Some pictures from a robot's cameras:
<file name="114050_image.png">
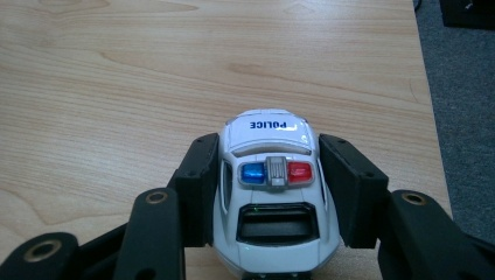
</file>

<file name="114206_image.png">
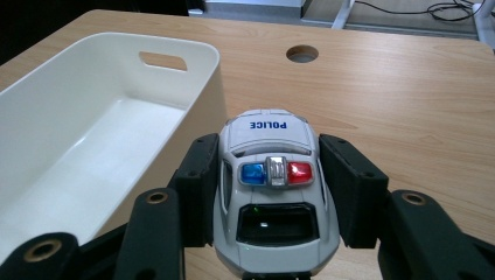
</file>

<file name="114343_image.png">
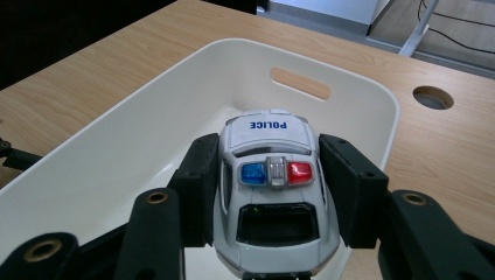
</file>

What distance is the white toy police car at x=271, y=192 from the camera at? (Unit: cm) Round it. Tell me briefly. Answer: Maybe 8 centimetres.
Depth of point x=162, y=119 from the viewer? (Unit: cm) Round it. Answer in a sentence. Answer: I'd say 26 centimetres.
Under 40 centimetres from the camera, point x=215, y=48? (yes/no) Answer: Yes.
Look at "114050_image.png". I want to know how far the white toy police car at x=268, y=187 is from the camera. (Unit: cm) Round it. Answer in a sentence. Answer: The camera is 8 centimetres from the white toy police car at x=268, y=187.
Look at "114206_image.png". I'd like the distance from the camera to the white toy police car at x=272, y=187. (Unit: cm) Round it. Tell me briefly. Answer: Close to 8 centimetres.
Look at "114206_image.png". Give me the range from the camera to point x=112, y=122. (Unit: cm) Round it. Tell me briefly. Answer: 34 centimetres.
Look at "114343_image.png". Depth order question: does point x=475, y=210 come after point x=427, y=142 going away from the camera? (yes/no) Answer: No.
